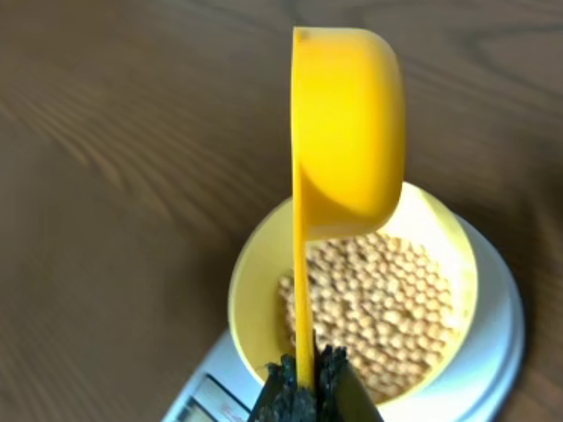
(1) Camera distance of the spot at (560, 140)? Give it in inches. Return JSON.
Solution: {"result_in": 12.5}
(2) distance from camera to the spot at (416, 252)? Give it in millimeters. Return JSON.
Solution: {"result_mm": 260}
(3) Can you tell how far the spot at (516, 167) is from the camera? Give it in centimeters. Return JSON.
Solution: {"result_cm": 31.8}
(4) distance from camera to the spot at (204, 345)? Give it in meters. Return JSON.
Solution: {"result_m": 0.337}
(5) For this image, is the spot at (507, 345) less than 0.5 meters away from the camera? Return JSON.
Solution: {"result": true}
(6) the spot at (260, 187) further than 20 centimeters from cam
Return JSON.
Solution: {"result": true}
